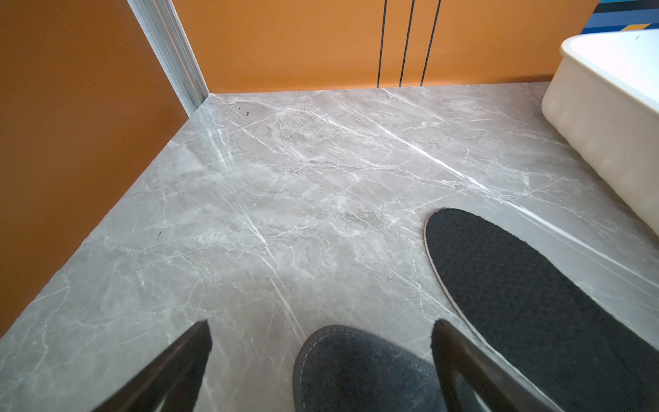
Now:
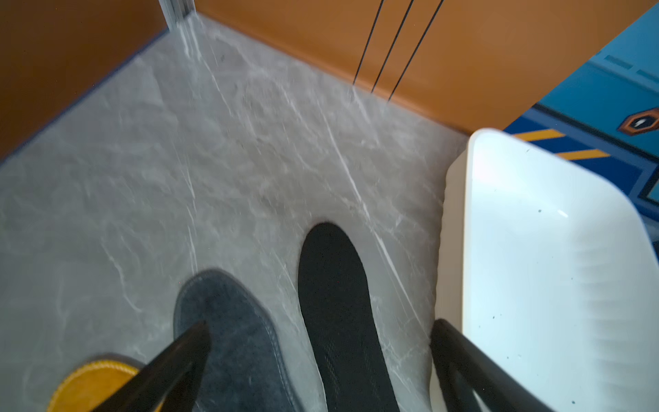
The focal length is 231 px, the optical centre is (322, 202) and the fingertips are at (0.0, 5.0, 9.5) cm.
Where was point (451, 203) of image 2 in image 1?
[590, 120]
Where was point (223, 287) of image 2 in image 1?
[353, 347]
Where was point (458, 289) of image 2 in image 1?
out of view
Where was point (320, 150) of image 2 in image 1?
[383, 147]
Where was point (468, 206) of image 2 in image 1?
[636, 93]
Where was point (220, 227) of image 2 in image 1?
[310, 266]
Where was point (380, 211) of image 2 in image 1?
[495, 178]
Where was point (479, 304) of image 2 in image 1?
out of view
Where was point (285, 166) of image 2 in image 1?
[354, 175]
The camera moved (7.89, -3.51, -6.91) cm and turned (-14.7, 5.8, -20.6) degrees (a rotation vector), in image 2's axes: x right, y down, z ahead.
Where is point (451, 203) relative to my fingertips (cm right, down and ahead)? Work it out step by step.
Same point in image 1: (590, 120)
Lens distortion: small
Corrected for the turn = (590, 120) rotated by (14.7, -5.8, 20.6) degrees = (577, 158)
Disparity in x = 577 - 451 = 126 px
Pixels from centre = 577 - 322 = 255 px
Depth = (focal length * move right - pixels from centre * move ahead) / disparity = (231 * 7.89 - 255 * (-6.91)) / 126 = (1822.59 - (-1762.05)) / 126 = 3584.64 / 126 = 28.4 cm
Right of the camera ~ 16.0 cm
Down from the camera ~ 0.0 cm
From the fingertips = (right, down, depth) - fingertips = (16.0, 0.0, 28.4) - (0.0, 5.0, 9.5) = (16.0, -5.0, 18.9) cm
Between the fingers? no
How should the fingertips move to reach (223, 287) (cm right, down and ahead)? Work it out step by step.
Same point in image 1: (353, 347)
Lens distortion: small
Corrected for the turn = (353, 347) rotated by (14.7, -5.8, 20.6) degrees = (291, 273)
Disparity in x = 291 - 223 = 68 px
Pixels from centre = 291 - 322 = -31 px
Depth = (focal length * move right - pixels from centre * move ahead) / disparity = (231 * 7.89 - (-31) * (-6.91)) / 68 = (1822.59 - 214.21) / 68 = 1608.38 / 68 = 23.7 cm
Right of the camera ~ -10.1 cm
Down from the camera ~ 8.1 cm
From the fingertips = (right, down, depth) - fingertips = (-10.1, 8.1, 23.7) - (0.0, 5.0, 9.5) = (-10.1, 3.1, 14.2) cm
Between the fingers? no
